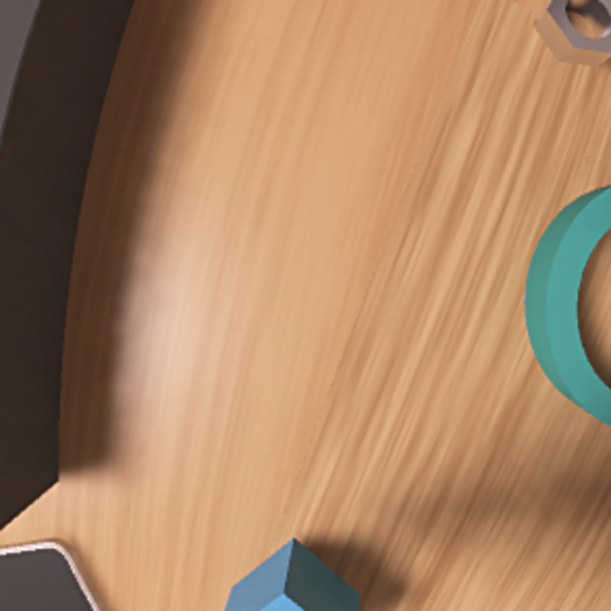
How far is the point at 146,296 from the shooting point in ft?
0.675

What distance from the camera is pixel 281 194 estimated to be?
0.649 ft

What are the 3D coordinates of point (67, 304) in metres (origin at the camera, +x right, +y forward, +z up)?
(-0.103, 0.209, 0.003)

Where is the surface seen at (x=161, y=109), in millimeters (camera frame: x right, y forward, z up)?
(-60, 199, 82)

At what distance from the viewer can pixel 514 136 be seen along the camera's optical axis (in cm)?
18.6

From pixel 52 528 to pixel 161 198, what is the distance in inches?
6.56

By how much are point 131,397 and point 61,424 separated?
1.60 inches

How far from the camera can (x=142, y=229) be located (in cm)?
20.4

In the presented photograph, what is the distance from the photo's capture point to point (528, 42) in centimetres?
18.2

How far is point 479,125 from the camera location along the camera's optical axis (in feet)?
0.613

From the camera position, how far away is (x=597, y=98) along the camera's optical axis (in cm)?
18.1

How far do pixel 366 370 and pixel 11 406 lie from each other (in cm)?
13.9

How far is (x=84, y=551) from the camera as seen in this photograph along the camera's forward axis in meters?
0.220

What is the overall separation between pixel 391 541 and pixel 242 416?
8.4cm
